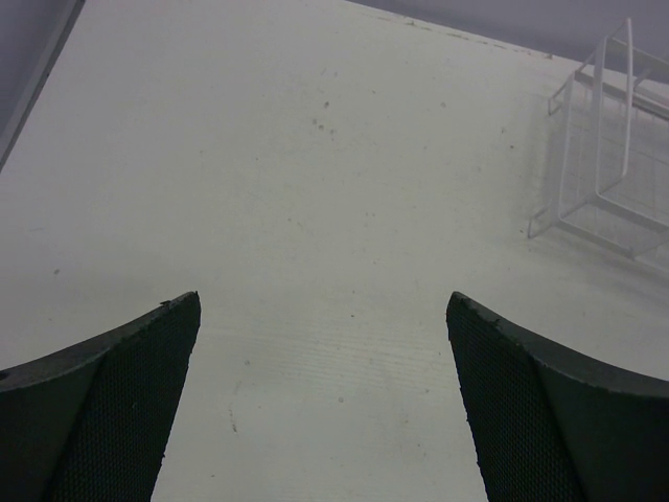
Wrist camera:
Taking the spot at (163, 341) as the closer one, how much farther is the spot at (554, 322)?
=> The difference in camera distance, the spot at (554, 322) minus the spot at (163, 341), is 332 mm.
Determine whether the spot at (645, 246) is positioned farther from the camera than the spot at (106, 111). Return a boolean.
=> true
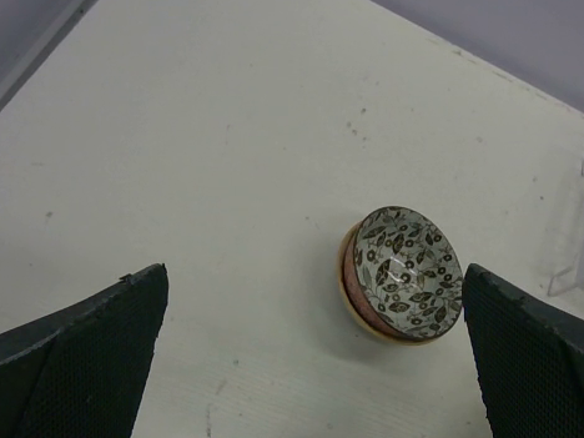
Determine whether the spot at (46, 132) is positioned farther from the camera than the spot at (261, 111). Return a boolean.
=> false
